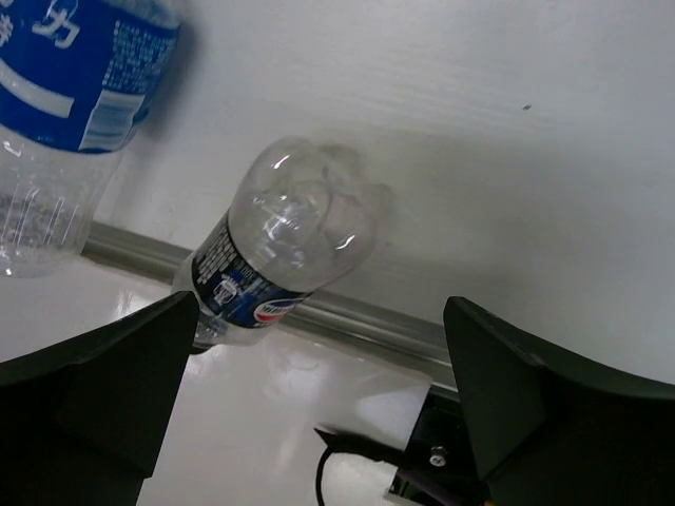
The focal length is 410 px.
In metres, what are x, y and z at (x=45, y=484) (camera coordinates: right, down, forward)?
(-0.055, 0.042, 0.077)

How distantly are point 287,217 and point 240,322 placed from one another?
0.218 ft

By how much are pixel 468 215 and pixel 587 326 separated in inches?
3.23

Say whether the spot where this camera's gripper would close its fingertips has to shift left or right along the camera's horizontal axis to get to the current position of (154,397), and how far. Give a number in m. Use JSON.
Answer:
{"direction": "left", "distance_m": 0.046}

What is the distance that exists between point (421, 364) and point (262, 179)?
147mm

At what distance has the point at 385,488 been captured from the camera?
313 mm

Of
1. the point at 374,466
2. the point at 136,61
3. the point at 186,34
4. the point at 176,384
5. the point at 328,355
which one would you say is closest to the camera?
the point at 176,384

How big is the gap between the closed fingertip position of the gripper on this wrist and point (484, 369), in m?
0.06

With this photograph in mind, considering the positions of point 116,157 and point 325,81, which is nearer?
point 325,81

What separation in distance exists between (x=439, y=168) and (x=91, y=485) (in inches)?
6.61

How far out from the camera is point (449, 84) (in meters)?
0.17

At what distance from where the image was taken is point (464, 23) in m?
0.16

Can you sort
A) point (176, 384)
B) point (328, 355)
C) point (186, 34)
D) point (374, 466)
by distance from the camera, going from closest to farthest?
point (176, 384) < point (186, 34) < point (328, 355) < point (374, 466)

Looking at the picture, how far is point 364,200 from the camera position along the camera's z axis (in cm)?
18.1

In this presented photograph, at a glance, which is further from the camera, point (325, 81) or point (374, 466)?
point (374, 466)

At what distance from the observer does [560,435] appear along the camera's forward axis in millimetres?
72

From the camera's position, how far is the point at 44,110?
16.9cm

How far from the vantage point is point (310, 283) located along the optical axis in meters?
0.19

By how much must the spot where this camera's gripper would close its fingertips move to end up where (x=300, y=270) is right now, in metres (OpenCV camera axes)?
(-0.010, -0.012, 0.033)

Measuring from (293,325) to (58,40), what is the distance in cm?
18.3

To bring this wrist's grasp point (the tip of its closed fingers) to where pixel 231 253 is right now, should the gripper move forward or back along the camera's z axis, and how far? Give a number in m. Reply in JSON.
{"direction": "forward", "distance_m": 0.036}

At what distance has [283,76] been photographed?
0.19 metres

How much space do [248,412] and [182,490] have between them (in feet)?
0.61

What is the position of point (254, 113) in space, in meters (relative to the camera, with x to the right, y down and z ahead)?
(-0.041, -0.073, 0.205)

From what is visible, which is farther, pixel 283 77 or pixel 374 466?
pixel 374 466

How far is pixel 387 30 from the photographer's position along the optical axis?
0.17m

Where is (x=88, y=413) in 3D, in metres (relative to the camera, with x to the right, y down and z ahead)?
(-0.053, 0.033, 0.087)
